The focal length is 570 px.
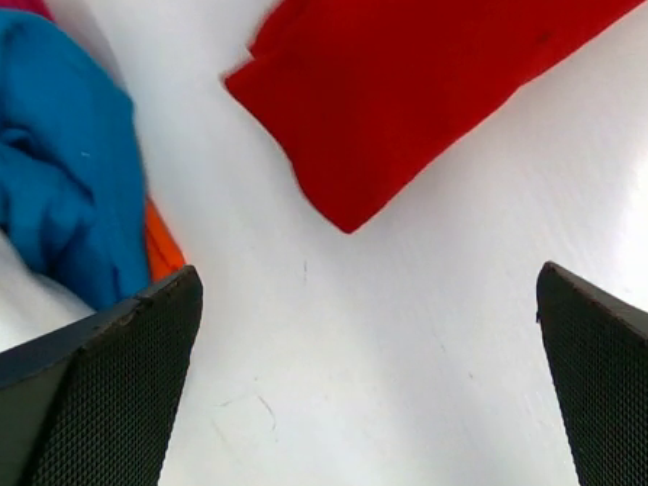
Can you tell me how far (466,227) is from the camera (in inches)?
9.88

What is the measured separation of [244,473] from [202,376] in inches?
2.50

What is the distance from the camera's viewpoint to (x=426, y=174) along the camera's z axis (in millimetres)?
253

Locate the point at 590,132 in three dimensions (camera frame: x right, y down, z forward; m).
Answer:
(0.108, -0.044, 0.218)

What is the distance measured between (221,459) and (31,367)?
0.938 feet

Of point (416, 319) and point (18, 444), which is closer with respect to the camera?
point (18, 444)

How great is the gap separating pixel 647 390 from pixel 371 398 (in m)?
0.216

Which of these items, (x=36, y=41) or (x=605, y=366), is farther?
(x=36, y=41)

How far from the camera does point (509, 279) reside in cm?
24.8

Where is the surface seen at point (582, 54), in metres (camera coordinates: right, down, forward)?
(0.102, -0.075, 0.212)

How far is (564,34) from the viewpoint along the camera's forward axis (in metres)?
0.206

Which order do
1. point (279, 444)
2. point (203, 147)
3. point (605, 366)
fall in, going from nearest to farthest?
point (605, 366) < point (203, 147) < point (279, 444)

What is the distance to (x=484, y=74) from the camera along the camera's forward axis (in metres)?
0.224

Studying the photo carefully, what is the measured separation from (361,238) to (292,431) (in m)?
0.123

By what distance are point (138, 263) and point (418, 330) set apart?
5.98 inches

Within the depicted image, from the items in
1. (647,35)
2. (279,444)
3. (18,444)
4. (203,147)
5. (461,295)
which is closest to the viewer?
(18,444)

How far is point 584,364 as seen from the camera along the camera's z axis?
115 mm

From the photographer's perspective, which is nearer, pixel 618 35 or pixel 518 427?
pixel 618 35

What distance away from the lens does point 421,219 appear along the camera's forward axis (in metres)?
0.259

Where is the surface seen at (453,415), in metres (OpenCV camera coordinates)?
(0.064, 0.084, 0.278)

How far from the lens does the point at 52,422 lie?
0.286 feet

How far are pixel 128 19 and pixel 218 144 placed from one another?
8.2cm

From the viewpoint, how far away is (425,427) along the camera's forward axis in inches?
11.27
